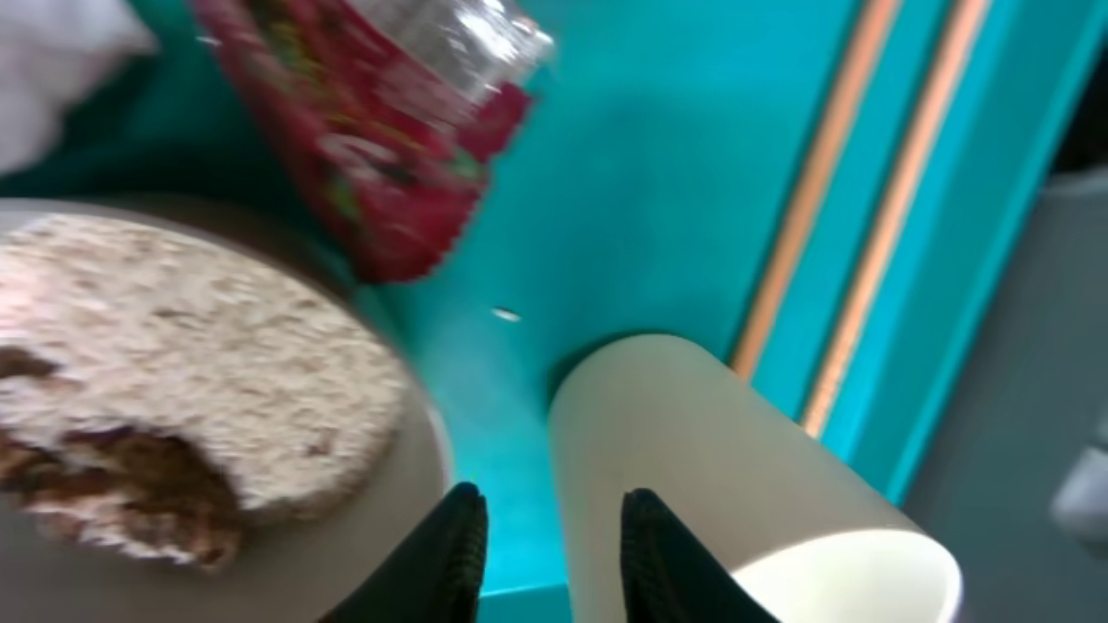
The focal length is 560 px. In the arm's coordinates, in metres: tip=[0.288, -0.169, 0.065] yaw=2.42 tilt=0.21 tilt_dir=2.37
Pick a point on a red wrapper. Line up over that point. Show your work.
Red wrapper: at (374, 128)
Going straight down, the gripper lands at: (499, 322)
Gap right in the picture ≈ -0.023 m
Gap up in the picture ≈ 0.058 m
Picture right, in the arm's axes = (cos(yaw), sin(yaw)) = (cos(2.42), sin(2.42)) = (-0.751, 0.661)
Picture up, in the arm's axes = (-sin(yaw), cos(yaw)) = (-0.661, -0.751)
Move = gap right × picture right + gap up × picture up = -0.023 × (-0.751, 0.661) + 0.058 × (-0.661, -0.751) = (-0.021, -0.059) m
New position = tip + move = (0.288, -0.169) + (-0.021, -0.059) = (0.267, -0.228) m
Length of the move = √((-0.021)² + (-0.059)²) = 0.063 m
Lined up already (within 0.02 m)? 0.063 ≥ 0.02, so no
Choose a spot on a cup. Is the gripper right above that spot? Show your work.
Cup: at (745, 468)
Going straight down, the gripper lands at: (499, 322)
Gap right in the picture ≈ 0.043 m
Gap up in the picture ≈ -0.007 m
Picture right, in the arm's axes = (cos(yaw), sin(yaw)) = (cos(2.42), sin(2.42)) = (-0.751, 0.661)
Picture up, in the arm's axes = (-sin(yaw), cos(yaw)) = (-0.661, -0.751)
Move = gap right × picture right + gap up × picture up = 0.043 × (-0.751, 0.661) + (-0.007) × (-0.661, -0.751) = (-0.028, 0.034) m
New position = tip + move = (0.288, -0.169) + (-0.028, 0.034) = (0.260, -0.135) m
Length of the move = √((-0.028)² + 0.034²) = 0.044 m
Lined up (within 0.02 m)? 0.044 ≥ 0.02, so no
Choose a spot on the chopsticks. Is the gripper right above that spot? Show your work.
Chopsticks: at (885, 237)
Going straight down, the gripper lands at: (499, 322)
Gap right in the picture ≈ 0.115 m
Gap up in the picture ≈ 0.020 m
Picture right, in the arm's axes = (cos(yaw), sin(yaw)) = (cos(2.42), sin(2.42)) = (-0.751, 0.661)
Picture up, in the arm's axes = (-sin(yaw), cos(yaw)) = (-0.661, -0.751)
Move = gap right × picture right + gap up × picture up = 0.115 × (-0.751, 0.661) + 0.020 × (-0.661, -0.751) = (-0.100, 0.061) m
New position = tip + move = (0.288, -0.169) + (-0.100, 0.061) = (0.188, -0.108) m
Length of the move = √((-0.100)² + 0.061²) = 0.117 m
Lined up (within 0.02 m)? 0.117 ≥ 0.02, so no
